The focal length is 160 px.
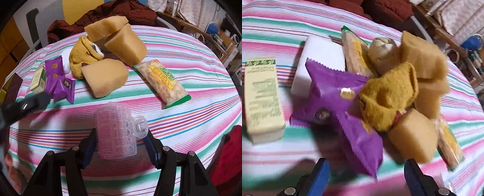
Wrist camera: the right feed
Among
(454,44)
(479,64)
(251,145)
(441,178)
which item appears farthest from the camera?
(479,64)

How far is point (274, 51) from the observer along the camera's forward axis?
0.166 metres

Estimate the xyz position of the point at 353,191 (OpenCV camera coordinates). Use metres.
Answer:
(-0.009, 0.086, 0.124)

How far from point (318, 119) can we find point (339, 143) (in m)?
0.035

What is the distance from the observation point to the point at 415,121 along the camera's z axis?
170mm

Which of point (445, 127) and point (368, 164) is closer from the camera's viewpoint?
point (368, 164)

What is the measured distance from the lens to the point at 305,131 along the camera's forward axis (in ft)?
0.443

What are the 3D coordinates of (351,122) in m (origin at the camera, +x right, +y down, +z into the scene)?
(-0.009, 0.019, 0.120)

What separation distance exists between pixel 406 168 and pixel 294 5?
12.78 inches

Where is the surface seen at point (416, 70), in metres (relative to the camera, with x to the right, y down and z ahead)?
(0.065, -0.035, 0.181)

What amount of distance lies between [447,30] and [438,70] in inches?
46.33

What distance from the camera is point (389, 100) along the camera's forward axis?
15.5cm

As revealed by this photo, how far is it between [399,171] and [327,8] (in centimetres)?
33.2

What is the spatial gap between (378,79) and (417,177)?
0.102 meters

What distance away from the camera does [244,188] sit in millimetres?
78

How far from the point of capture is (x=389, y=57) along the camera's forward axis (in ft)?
0.623

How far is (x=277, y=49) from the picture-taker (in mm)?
170

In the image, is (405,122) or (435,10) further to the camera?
(435,10)

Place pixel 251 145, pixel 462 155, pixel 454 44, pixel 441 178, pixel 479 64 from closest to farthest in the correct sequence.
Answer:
pixel 251 145 → pixel 441 178 → pixel 462 155 → pixel 454 44 → pixel 479 64

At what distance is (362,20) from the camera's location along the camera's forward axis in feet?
1.089

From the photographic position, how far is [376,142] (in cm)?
12.2

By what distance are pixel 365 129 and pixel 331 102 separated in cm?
3.5

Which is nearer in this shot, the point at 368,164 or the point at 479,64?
the point at 368,164
